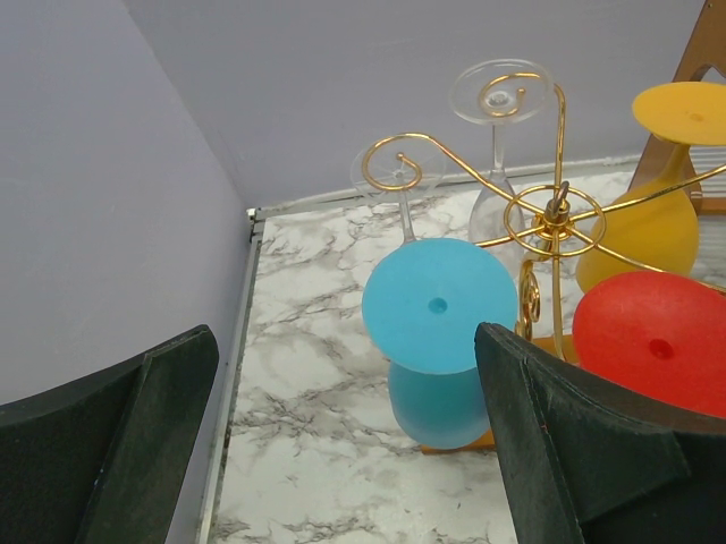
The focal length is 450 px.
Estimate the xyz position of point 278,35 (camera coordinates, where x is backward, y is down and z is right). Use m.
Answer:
(-0.565, -0.310, -0.113)

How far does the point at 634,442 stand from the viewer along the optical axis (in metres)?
0.063

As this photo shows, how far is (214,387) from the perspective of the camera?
602 mm

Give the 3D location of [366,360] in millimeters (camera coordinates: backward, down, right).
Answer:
(-585, 109, 0)

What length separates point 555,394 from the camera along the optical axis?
9.0 cm

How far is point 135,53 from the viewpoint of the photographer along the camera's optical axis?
535mm

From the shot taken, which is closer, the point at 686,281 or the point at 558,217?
the point at 686,281

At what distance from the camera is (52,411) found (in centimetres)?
7.4

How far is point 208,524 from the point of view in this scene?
0.508 meters

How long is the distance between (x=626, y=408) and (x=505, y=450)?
0.170 ft

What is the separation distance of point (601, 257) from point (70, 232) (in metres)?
0.464

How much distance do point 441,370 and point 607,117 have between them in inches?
25.06

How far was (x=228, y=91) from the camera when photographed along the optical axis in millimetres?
627

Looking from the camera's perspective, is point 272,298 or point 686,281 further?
point 272,298

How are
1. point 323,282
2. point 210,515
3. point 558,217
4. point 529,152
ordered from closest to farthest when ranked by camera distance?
point 558,217 → point 210,515 → point 323,282 → point 529,152

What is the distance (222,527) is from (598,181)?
0.706m

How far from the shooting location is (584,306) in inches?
8.02

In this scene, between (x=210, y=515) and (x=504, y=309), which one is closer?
(x=504, y=309)

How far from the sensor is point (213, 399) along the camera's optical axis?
0.591 metres

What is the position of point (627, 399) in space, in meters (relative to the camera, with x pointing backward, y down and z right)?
(-0.083, 0.023, 0.049)

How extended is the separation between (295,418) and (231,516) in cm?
12.7

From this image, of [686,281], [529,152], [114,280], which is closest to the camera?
[686,281]

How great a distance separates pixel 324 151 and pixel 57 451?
685 millimetres
